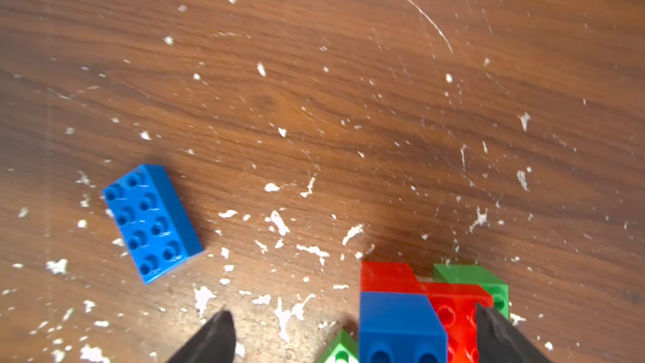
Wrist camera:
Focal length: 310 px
Which way to the blue brick at <162, 243> from the tool tip, left or right? Reply in plain English. -> The blue brick at <162, 243> is positioned to the gripper's left.
is it lined up with the green square lego brick at <448, 273> within 4 centimetres or not -> no
How much approach distance remains between the fingertips and the green square lego brick at <448, 273>? Reply in plain English. -> Along the tool axis, the green square lego brick at <448, 273> sits beyond the tool tip by 7.4 centimetres.
The blue brick at <162, 243> — depth? Reply in plain English. -> From the lens, the blue brick at <162, 243> is about 19.1 centimetres away.
